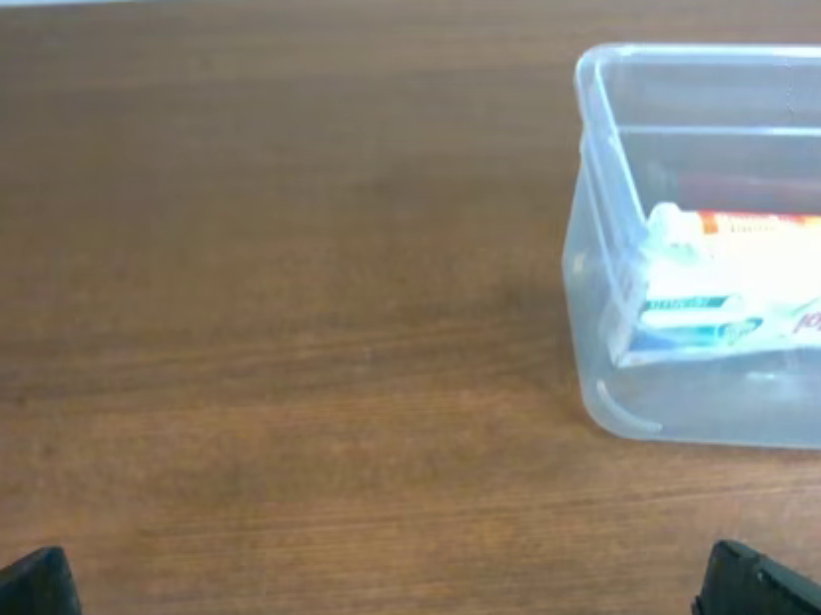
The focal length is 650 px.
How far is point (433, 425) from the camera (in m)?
0.259
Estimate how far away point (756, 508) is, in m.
0.233
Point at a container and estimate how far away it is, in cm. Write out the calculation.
Pixel: (611, 252)
Endpoints: (794, 446), (799, 45)
Span in pixels = √((799 - 794)² + (446 - 45)²) = 401 px
True span ≈ 15.2 cm
Distance from the camera = focal length · true span / span in pixels = 650 · 15.2 / 401 = 24.6 cm
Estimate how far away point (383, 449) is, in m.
0.252
